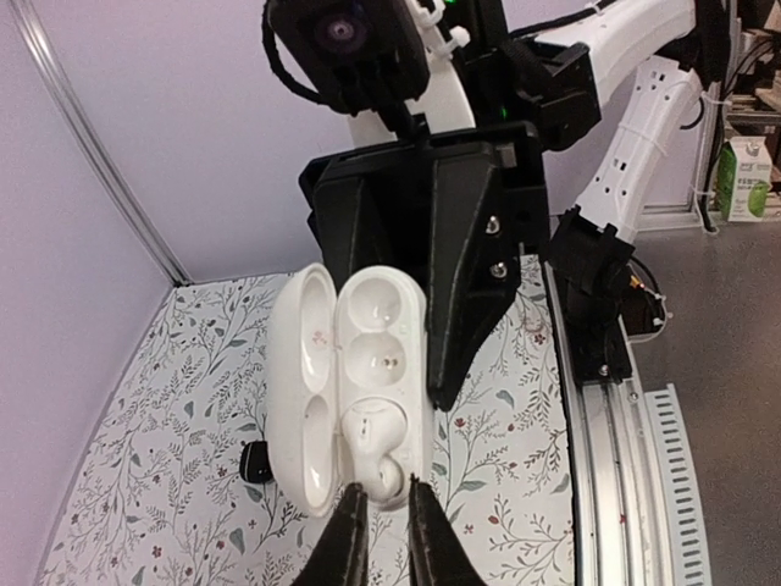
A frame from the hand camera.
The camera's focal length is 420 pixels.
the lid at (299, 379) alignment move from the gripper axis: left: 2.1 centimeters; up: 2.6 centimeters
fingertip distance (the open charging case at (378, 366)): 3.4 centimeters
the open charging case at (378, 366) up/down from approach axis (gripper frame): up: 2.2 centimeters
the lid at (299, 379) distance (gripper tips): 3.7 centimeters
